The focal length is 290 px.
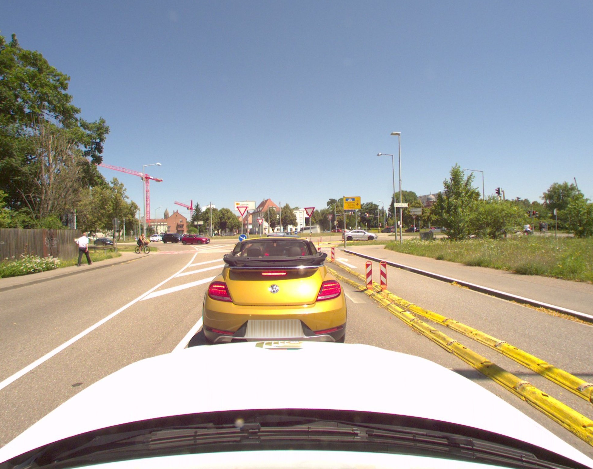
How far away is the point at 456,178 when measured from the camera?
24.3 meters

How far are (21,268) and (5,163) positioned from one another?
267 inches

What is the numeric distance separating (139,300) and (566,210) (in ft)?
102

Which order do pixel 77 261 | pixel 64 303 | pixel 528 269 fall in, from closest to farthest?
pixel 64 303
pixel 528 269
pixel 77 261

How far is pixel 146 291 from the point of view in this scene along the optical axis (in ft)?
25.9

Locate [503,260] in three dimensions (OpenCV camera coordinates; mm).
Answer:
(7300, 903, 11092)

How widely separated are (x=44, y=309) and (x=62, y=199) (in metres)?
14.0

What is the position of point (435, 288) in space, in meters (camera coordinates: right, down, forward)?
(3.51, 1.37, 7.83)

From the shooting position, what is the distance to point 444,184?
2405 centimetres

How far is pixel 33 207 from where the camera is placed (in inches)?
654

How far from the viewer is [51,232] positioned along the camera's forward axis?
14905 mm

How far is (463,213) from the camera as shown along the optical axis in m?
23.4

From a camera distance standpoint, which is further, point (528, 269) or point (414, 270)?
point (414, 270)

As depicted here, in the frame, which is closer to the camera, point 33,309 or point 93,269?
point 33,309

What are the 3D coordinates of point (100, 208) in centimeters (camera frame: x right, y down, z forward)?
(-2419, -317, 3441)

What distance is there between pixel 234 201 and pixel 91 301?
18.7 meters

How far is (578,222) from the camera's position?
24905 mm

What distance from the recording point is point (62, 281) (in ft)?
33.9

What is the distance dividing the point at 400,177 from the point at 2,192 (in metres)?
24.2

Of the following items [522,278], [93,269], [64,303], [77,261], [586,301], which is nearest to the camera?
[586,301]

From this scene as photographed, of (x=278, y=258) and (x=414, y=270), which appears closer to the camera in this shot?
(x=278, y=258)

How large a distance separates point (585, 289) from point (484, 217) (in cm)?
1860

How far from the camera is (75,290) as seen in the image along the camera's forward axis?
8414 mm
